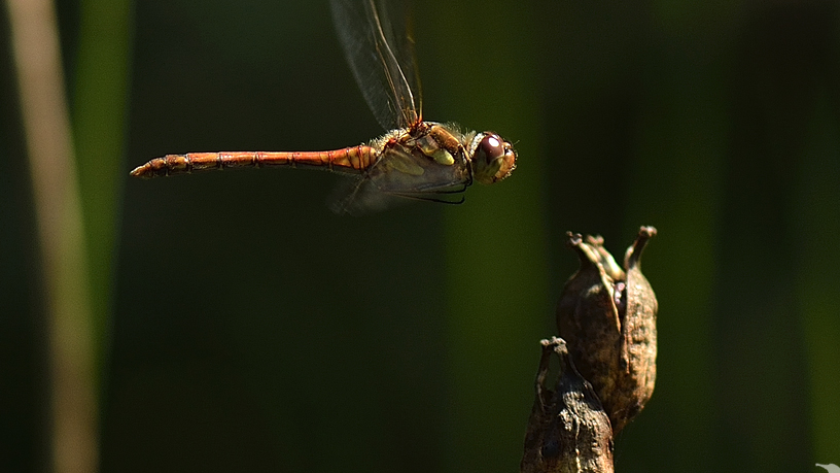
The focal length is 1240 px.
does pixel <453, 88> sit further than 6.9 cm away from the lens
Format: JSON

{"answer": true}

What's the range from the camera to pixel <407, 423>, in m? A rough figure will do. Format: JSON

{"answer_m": 0.17}

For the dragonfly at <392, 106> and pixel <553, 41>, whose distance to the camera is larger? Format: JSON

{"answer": "pixel <553, 41>"}

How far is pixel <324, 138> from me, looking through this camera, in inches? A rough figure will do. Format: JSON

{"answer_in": 7}

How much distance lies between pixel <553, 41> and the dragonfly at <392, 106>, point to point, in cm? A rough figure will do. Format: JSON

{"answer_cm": 4}

